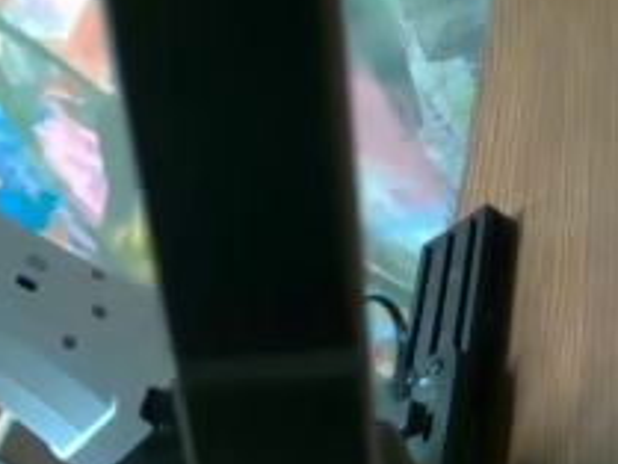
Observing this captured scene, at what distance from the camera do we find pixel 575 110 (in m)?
0.573

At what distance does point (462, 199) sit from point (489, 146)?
41 mm

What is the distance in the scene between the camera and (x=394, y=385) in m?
0.516

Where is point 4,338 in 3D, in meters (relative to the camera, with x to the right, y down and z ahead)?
(-0.110, 0.038, 0.348)

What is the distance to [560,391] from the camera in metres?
0.454

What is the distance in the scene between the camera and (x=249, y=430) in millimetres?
62

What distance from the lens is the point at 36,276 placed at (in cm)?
36.0

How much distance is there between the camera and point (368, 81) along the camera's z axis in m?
0.992

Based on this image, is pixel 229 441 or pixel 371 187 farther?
pixel 371 187

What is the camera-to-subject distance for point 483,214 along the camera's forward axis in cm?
56.0

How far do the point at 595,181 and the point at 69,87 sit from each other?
2.509 ft

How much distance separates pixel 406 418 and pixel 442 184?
1.997ft

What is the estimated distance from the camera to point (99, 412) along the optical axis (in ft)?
1.184

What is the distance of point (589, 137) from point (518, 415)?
0.171m

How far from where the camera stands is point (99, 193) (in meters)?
1.265

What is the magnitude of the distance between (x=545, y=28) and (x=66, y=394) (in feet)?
1.490

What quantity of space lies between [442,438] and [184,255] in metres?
0.426

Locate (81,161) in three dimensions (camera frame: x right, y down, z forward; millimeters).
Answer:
(-291, -92, 1221)

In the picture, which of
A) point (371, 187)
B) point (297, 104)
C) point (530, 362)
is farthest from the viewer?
point (371, 187)

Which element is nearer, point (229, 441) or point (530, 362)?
point (229, 441)

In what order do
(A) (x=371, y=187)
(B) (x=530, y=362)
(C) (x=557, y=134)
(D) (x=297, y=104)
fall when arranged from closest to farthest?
(D) (x=297, y=104) < (B) (x=530, y=362) < (C) (x=557, y=134) < (A) (x=371, y=187)

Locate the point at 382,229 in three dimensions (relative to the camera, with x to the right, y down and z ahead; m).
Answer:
(0.087, -0.005, 1.137)

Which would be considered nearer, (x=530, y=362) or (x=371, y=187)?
(x=530, y=362)
